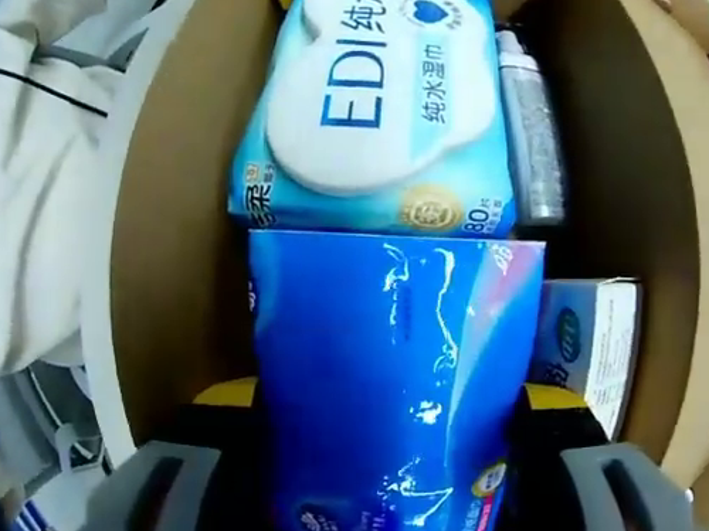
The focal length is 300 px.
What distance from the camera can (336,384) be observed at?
7.9cm

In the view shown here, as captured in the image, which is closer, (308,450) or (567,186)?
(308,450)

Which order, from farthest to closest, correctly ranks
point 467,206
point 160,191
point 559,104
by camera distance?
point 559,104, point 467,206, point 160,191

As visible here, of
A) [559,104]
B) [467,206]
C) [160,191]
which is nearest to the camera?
[160,191]

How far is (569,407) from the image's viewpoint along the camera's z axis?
0.225 feet

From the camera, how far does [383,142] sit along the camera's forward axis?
7.7 centimetres

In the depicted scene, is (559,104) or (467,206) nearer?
(467,206)

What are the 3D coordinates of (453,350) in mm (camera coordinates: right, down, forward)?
(27, 24, 78)

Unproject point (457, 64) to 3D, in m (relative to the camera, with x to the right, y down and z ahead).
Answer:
(0.032, -0.066, 0.077)

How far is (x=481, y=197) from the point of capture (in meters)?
0.084

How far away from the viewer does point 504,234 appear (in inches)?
3.56

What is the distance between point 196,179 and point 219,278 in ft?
0.114

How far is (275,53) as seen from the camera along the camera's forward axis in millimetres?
90

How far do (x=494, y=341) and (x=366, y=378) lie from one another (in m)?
0.038

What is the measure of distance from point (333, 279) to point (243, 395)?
51 mm

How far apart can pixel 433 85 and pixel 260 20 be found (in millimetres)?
84

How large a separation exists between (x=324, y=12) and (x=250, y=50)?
0.034m

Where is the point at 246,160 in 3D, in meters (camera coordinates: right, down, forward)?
(-0.036, -0.034, 0.089)

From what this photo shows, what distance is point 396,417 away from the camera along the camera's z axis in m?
0.077

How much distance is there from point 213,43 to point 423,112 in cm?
7.3

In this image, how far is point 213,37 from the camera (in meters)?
0.068

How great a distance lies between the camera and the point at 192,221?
0.260 ft
